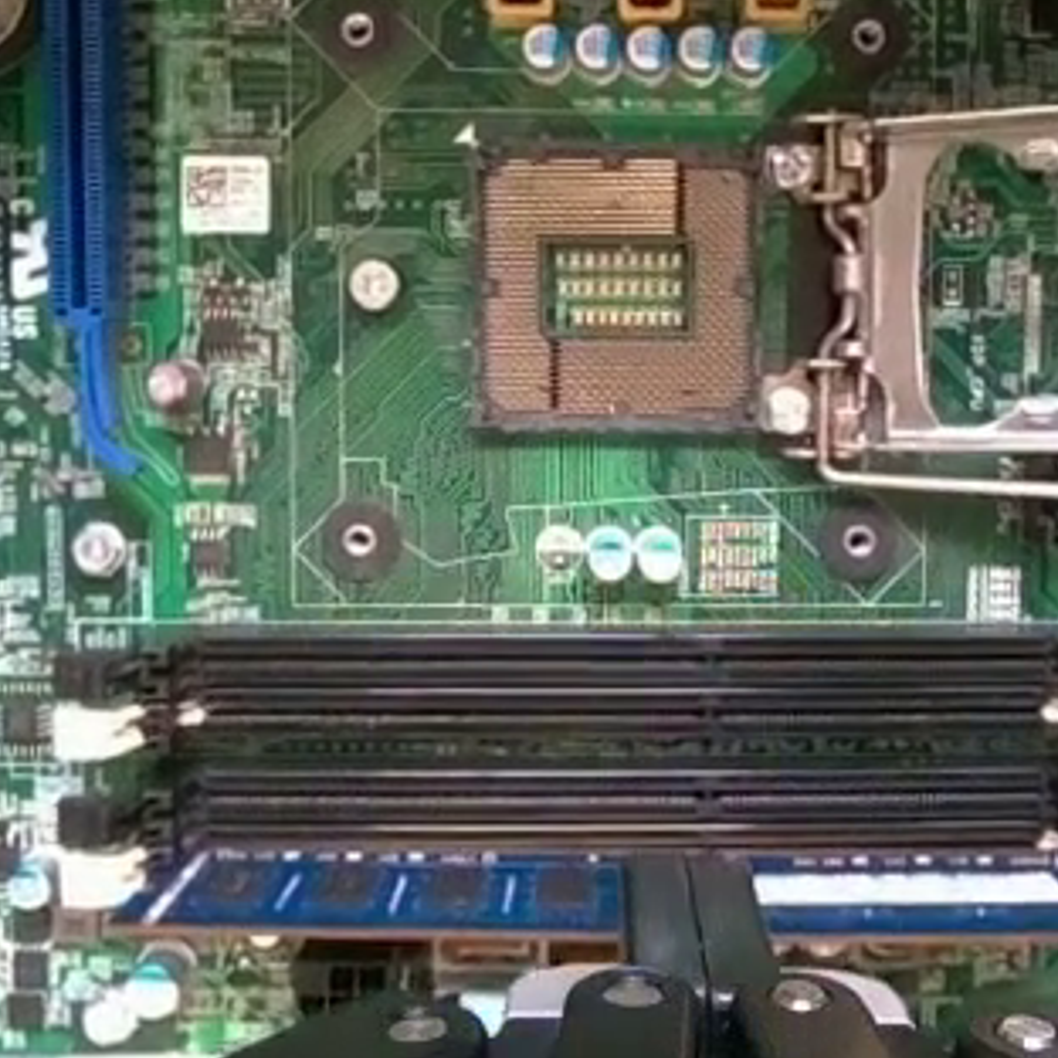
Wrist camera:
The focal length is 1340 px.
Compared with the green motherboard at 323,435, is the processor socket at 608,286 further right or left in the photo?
right
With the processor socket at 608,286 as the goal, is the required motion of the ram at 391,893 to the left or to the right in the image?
right
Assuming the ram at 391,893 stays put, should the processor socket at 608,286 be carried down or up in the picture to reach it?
down
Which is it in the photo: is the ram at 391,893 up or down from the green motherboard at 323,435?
down
